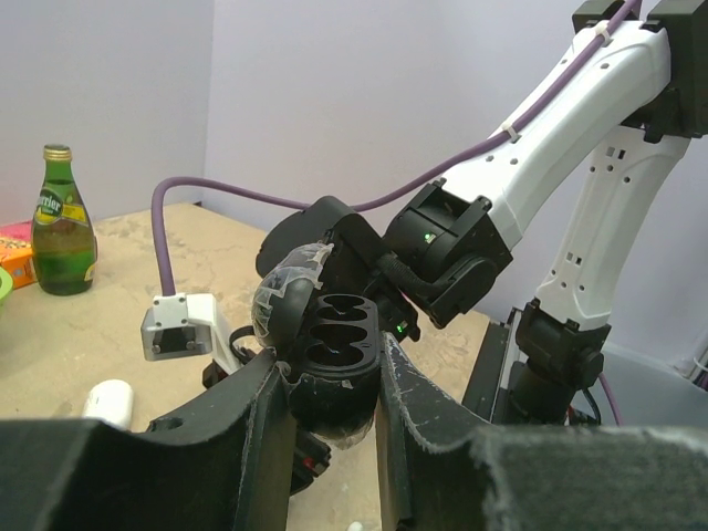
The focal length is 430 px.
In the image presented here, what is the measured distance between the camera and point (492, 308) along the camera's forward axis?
0.811m

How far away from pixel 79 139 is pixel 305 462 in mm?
671

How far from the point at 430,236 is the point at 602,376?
447 mm

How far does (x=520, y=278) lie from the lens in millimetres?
774

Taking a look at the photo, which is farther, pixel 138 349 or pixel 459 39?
pixel 459 39

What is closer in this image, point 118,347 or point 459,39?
point 118,347

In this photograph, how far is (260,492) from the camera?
7.9 cm

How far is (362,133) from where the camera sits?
80.8cm

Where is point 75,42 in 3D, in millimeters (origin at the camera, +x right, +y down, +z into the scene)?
(-423, -335, 632)

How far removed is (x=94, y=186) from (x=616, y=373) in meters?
0.916

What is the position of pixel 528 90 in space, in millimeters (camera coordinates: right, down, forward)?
(263, -282, 674)

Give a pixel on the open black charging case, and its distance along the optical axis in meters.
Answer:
(337, 337), 0.129 meters

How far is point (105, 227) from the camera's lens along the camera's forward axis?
0.760 metres

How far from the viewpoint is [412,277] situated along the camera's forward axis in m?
0.278

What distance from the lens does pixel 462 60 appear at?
701 mm

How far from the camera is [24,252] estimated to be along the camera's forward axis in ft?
1.776

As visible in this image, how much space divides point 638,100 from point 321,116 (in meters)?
0.613

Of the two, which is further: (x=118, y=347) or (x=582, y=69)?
(x=118, y=347)
